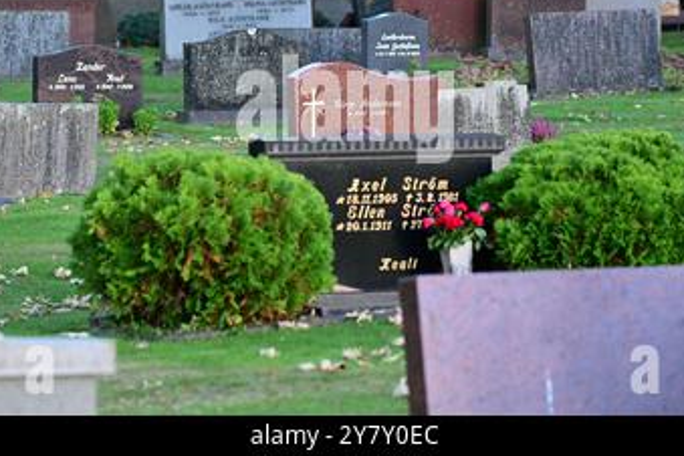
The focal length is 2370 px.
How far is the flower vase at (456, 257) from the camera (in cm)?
1489.8
